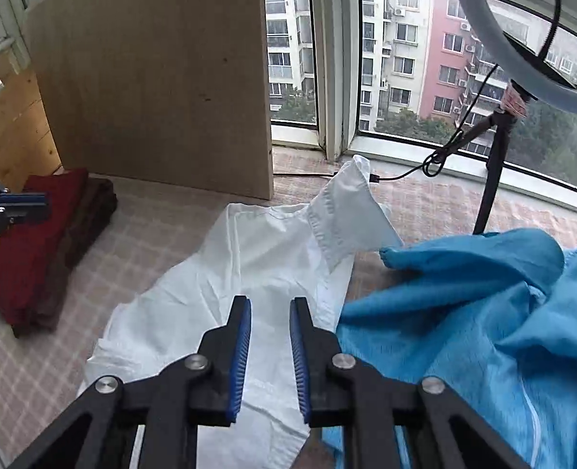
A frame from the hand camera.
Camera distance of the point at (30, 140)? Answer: 457 millimeters
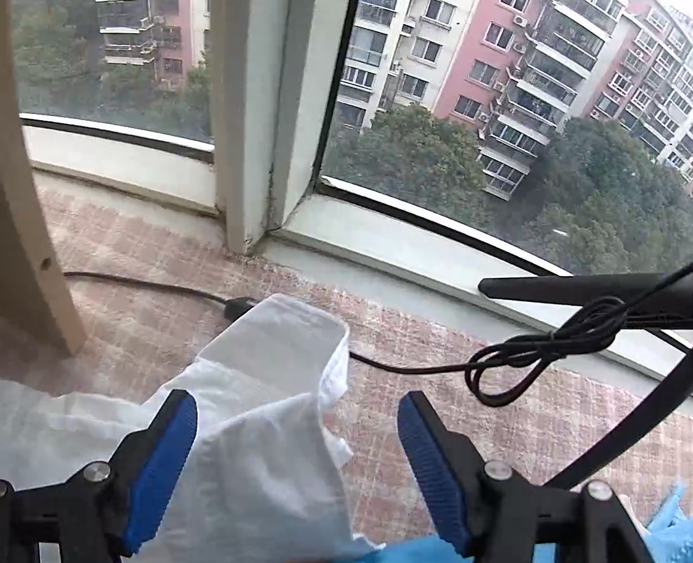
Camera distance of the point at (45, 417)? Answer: 127 millimeters
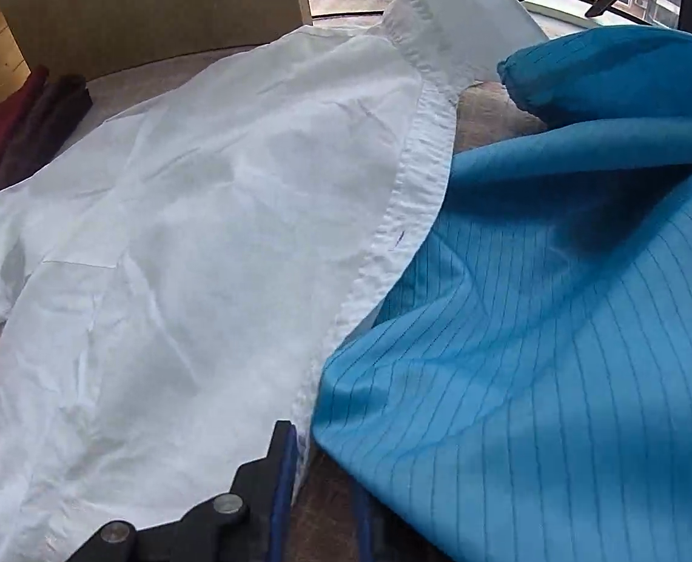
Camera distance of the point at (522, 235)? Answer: 150 millimeters
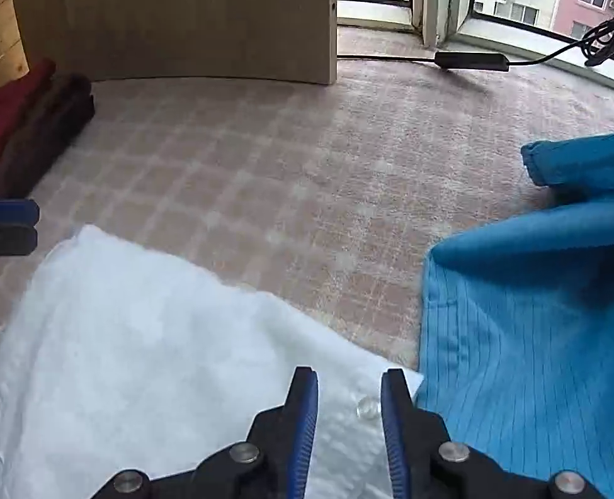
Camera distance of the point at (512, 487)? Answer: 57 millimeters
